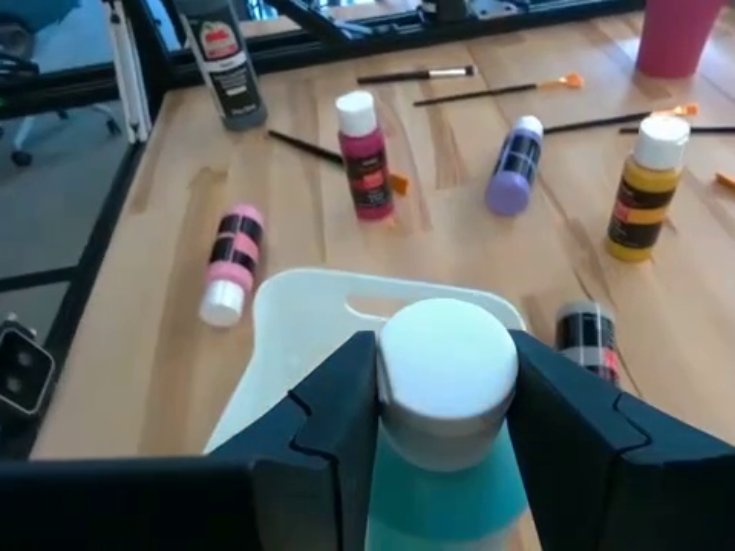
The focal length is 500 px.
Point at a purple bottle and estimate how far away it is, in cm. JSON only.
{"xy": [512, 166], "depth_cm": 38.6}
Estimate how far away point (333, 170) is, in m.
0.462
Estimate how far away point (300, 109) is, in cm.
54.8
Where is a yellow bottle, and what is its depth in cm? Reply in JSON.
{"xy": [645, 187], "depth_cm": 30.6}
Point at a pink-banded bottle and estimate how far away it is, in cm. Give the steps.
Position in the image: (231, 262)
Opposite edges: (208, 260), (259, 271)
Size in the image = sqrt((259 - 208)**2 + (271 - 260)**2) = 52 px
Physical size ~ 3.6 cm
Depth = focal length * physical size / size in the image = 500 * 3.6 / 52 = 34.6 cm
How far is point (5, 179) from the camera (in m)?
2.079
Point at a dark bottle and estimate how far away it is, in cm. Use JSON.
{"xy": [587, 337], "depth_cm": 27.6}
